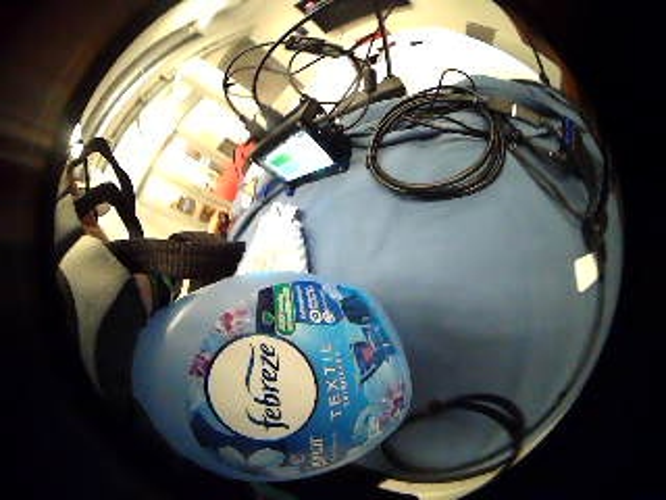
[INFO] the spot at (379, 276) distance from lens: 14.8 cm
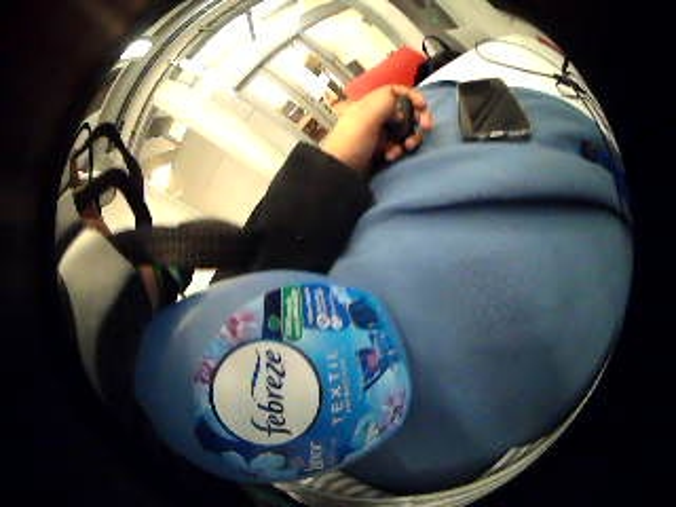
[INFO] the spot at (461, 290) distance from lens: 6.0 cm
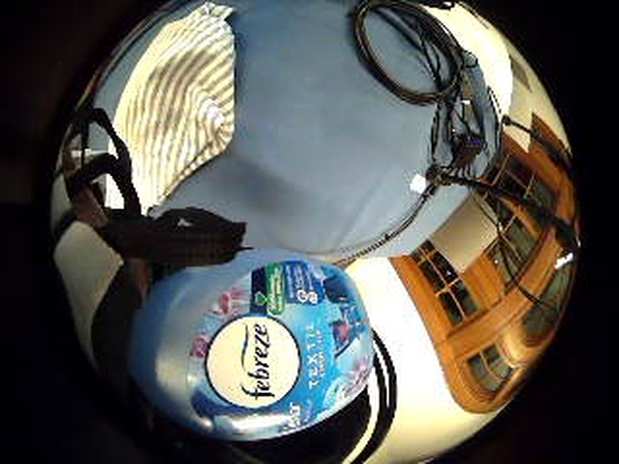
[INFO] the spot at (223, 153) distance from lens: 14.6 cm
